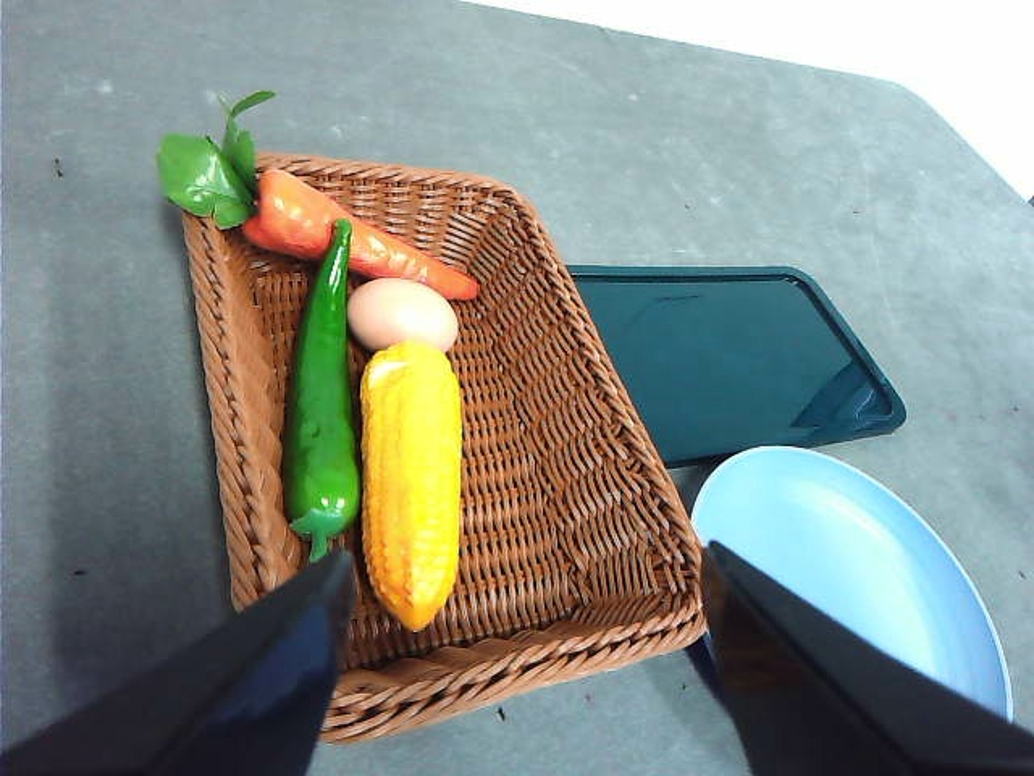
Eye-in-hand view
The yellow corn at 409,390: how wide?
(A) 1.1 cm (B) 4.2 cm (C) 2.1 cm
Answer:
B
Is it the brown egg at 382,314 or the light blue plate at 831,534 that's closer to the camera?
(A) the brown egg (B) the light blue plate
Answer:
A
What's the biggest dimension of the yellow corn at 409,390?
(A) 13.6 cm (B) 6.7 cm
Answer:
A
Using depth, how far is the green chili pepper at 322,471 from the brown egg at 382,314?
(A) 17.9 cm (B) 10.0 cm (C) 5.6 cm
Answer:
B
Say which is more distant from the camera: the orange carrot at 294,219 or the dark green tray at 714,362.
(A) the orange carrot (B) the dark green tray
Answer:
B
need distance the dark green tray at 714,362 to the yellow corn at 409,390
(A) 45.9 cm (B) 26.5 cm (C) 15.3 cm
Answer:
B
